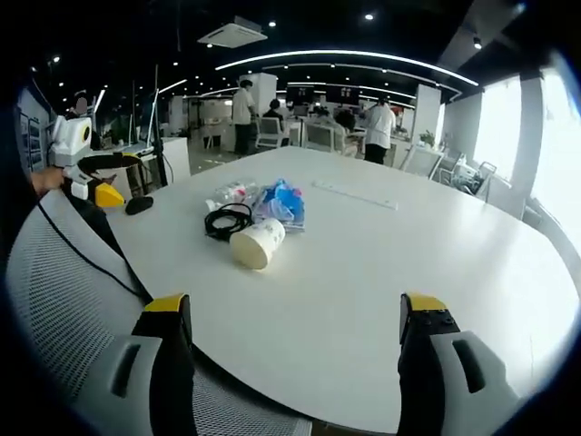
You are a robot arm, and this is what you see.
What's the distance from my viewpoint to the spot at (304, 88)?
Answer: 3089 millimeters
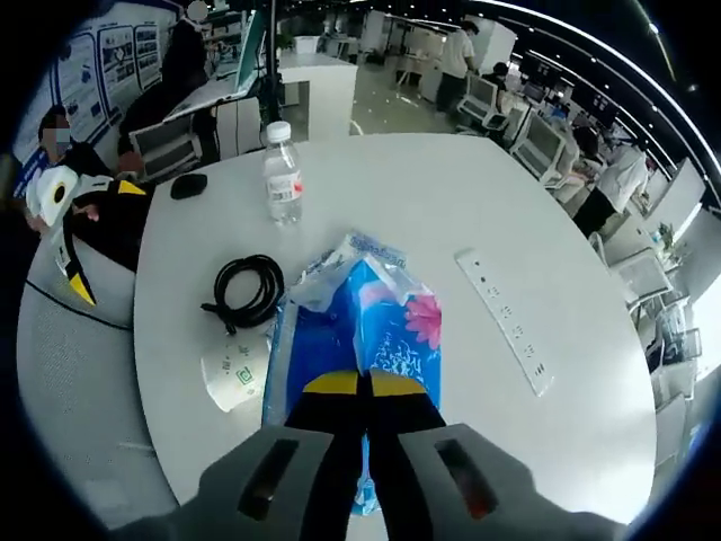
What's the distance from my viewpoint to the spot at (299, 260)?
Answer: 361 millimeters
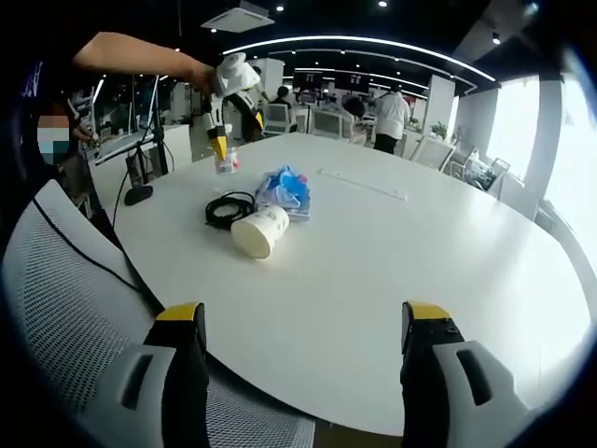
What's the distance from my viewpoint to the spot at (242, 180)?
Answer: 553 millimeters
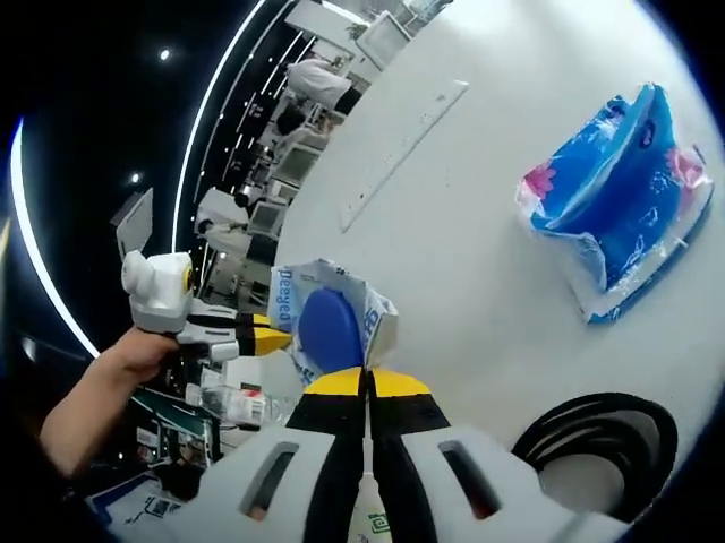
What's the distance from my viewpoint to the spot at (398, 246)?
Answer: 249 millimeters
